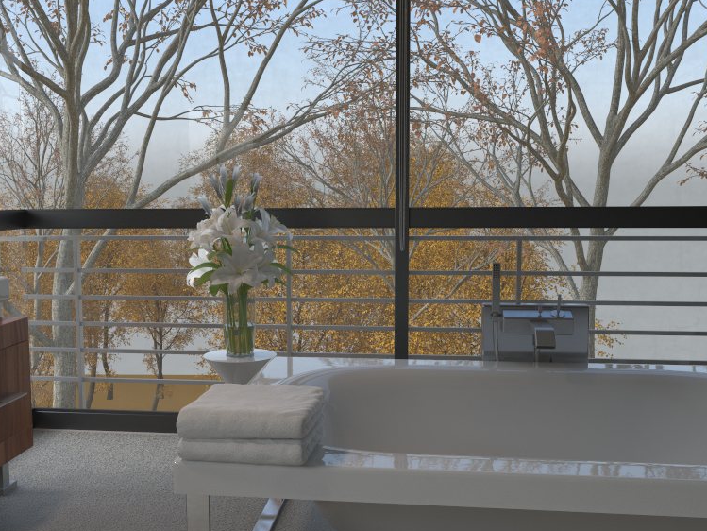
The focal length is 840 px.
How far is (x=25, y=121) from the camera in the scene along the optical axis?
6.39 m

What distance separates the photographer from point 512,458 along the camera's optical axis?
80.4 inches

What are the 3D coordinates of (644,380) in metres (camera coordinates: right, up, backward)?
(1.03, -0.41, -3.03)

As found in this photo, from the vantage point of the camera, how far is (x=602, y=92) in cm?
542

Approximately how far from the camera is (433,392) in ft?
10.1

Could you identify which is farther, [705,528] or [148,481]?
[148,481]

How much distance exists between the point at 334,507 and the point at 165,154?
4.16m

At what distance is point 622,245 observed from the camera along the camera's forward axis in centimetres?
525

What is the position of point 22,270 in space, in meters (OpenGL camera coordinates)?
(-3.26, -0.05, -8.08)

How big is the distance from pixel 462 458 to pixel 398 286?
5.98 feet

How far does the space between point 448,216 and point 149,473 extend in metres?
1.71

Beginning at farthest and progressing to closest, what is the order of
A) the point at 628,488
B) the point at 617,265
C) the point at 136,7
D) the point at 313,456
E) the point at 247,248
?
the point at 136,7, the point at 617,265, the point at 247,248, the point at 313,456, the point at 628,488

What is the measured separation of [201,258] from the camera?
3445mm

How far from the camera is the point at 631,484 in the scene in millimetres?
1907

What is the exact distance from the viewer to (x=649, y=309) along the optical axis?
5249 mm

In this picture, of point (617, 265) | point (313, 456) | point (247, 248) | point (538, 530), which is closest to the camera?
point (313, 456)

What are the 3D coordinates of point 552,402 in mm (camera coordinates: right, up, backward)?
(710, -492, -3024)

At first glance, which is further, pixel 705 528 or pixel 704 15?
pixel 704 15

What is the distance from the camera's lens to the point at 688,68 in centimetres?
543

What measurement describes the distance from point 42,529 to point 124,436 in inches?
43.7

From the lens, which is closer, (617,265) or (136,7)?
(617,265)

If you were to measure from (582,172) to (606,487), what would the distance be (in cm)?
375

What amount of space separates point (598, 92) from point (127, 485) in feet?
12.5
